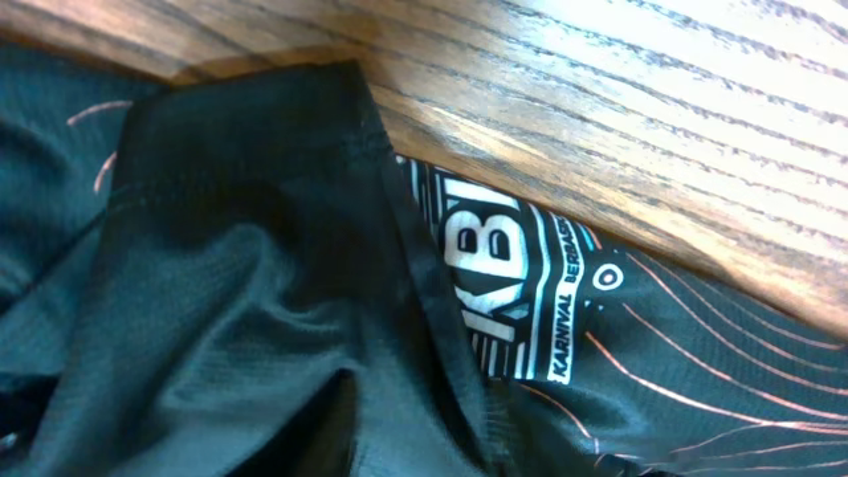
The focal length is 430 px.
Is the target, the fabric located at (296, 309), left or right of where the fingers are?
left
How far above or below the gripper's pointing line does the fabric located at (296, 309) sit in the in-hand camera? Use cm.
1.1 centimetres up
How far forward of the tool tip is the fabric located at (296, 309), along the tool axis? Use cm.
roughly 1.6 centimetres
